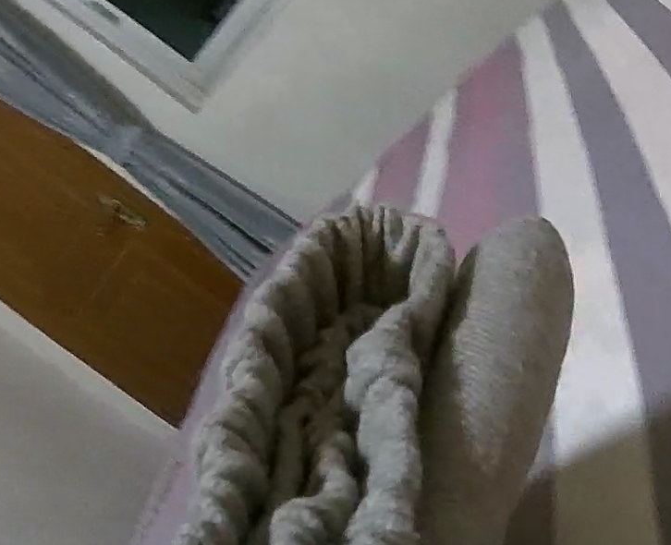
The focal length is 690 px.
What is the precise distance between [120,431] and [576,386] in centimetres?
240.4

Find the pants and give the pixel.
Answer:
(362,417)

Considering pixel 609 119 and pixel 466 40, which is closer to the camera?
pixel 609 119

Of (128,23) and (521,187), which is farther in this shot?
(128,23)

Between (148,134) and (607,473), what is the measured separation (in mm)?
1833

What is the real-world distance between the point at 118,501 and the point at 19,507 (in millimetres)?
396

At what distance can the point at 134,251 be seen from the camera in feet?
7.198

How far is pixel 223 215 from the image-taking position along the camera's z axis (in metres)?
1.960

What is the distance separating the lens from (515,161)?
0.657 m

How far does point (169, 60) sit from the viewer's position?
1.914 metres

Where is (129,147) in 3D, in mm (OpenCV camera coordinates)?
(-577, -372, 1885)

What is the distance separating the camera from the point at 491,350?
0.446 feet

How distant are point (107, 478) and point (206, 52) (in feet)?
4.992

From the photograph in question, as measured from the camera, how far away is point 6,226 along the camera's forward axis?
220.1 cm

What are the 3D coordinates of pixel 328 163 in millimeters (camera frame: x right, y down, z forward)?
(-19, -311, 1947)

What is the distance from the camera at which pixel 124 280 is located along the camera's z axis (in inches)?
88.91

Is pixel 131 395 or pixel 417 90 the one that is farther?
pixel 131 395

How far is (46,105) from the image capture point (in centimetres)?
179.4
